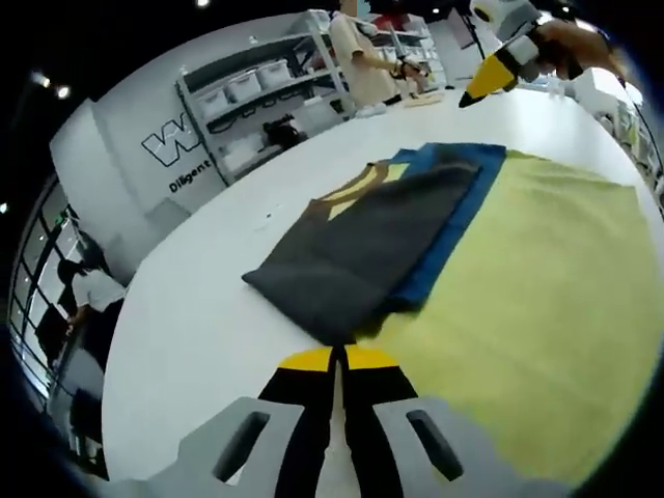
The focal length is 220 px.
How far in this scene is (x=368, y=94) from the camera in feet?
3.524

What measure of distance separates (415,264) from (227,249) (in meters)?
0.283

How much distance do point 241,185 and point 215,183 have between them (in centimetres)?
179.0

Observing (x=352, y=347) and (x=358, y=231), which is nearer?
(x=352, y=347)

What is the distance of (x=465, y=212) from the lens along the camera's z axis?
17.3cm

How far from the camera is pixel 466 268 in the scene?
13.4cm

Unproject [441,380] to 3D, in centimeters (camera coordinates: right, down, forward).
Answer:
(5.4, 6.7, 8.9)

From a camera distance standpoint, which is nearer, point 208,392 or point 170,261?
point 208,392

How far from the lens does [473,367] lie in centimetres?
8.5

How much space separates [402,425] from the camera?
4.6cm

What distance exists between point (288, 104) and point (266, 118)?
1.235 feet

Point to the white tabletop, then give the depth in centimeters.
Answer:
[208,311], 21.3 centimeters

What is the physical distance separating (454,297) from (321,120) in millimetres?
2071

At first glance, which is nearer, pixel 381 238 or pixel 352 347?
pixel 352 347

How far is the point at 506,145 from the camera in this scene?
0.816ft

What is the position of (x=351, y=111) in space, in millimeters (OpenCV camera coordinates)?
(162, -1574, 2174)

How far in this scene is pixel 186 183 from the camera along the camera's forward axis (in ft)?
6.171

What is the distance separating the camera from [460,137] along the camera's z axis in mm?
329
